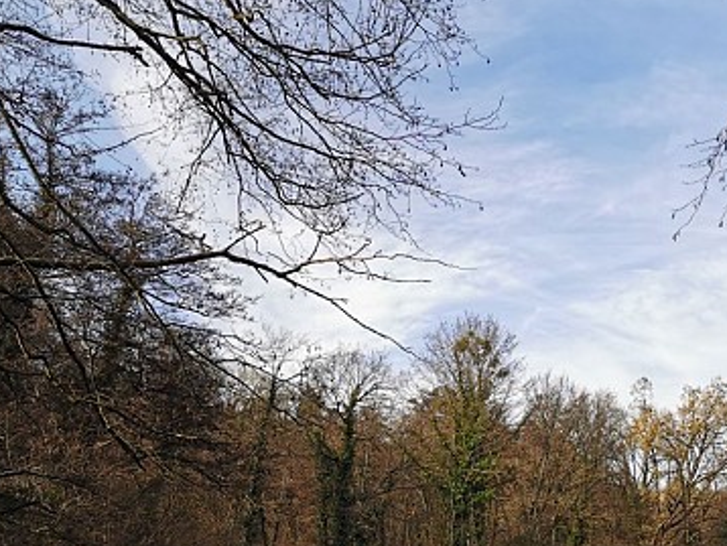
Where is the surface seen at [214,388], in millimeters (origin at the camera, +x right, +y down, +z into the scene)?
(-707, 560, 4320)

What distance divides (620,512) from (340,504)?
20195 millimetres

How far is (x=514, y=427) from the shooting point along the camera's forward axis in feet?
126

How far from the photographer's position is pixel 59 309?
14.5 feet

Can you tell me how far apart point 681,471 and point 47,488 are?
43.0 meters

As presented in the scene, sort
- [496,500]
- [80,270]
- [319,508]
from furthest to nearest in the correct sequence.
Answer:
[496,500]
[319,508]
[80,270]

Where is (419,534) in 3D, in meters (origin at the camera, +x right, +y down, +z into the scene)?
(2.53, 11.86, 39.39)

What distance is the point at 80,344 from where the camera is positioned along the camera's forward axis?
449cm

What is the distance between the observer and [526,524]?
40610mm

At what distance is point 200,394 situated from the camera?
4.44 metres

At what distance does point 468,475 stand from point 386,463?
500cm

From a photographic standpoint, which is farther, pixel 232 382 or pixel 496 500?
pixel 496 500

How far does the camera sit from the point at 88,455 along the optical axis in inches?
457

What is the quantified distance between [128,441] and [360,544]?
2998 cm

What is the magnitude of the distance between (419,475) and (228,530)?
13.2 metres

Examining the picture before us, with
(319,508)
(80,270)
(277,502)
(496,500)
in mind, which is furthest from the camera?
(496,500)

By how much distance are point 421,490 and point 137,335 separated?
35.7 metres

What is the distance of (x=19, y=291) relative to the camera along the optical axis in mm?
4866

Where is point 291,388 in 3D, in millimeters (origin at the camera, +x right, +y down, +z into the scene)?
(-310, 510, 3905)

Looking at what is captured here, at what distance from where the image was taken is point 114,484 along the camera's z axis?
49.0 ft

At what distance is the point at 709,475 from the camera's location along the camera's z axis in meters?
44.0

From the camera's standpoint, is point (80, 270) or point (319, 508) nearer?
point (80, 270)

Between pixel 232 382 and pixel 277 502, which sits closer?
pixel 232 382
